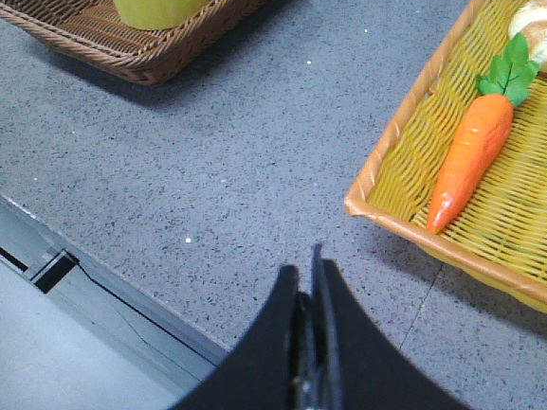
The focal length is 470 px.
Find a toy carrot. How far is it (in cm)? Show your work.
Position in the image: (483, 131)
Edges: (460, 124), (503, 145)
Span in pixels = sqrt((503 - 460)^2 + (145 - 124)^2) = 48 px
Actual span: about 3.7 cm
Distance = focal length * actual span / span in pixels = 470 * 3.7 / 48 = 36.2 cm
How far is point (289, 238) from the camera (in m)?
0.365
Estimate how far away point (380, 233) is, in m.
0.361
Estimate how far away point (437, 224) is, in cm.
33.7
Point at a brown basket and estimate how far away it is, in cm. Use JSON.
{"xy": [60, 2], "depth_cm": 56.2}
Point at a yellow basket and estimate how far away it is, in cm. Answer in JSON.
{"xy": [529, 234], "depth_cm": 34.6}
